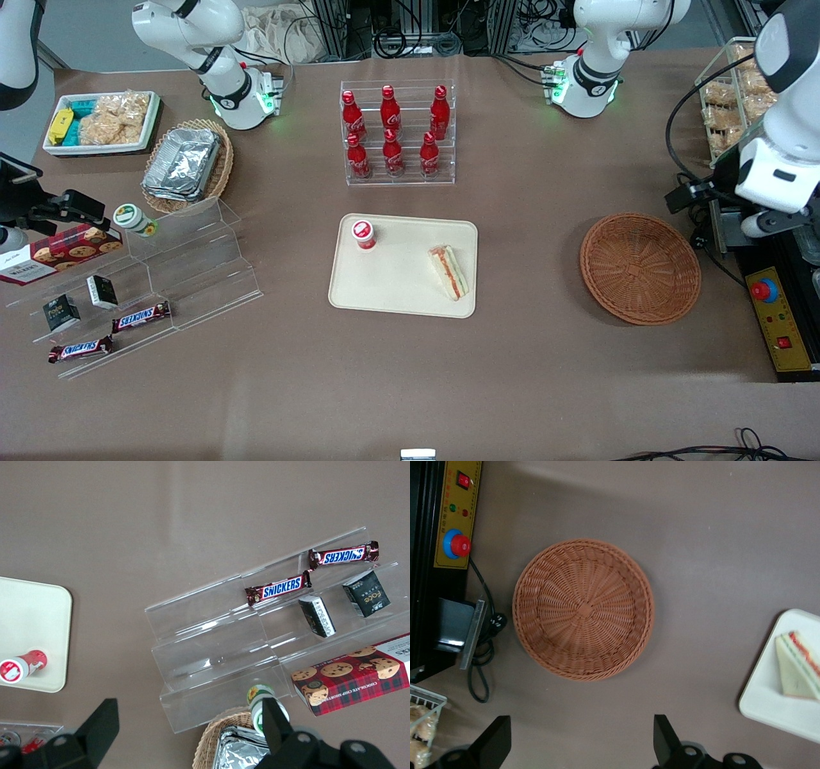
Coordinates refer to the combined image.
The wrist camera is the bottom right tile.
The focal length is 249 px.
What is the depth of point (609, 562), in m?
0.511
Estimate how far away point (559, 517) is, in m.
0.527
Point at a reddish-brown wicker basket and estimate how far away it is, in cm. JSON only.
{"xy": [583, 608], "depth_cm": 53.6}
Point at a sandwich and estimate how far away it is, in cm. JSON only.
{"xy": [800, 667], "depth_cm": 52.2}
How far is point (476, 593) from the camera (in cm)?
55.8
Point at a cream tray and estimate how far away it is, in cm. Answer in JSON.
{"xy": [774, 708], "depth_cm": 56.5}
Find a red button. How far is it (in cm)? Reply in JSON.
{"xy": [457, 544], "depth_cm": 46.5}
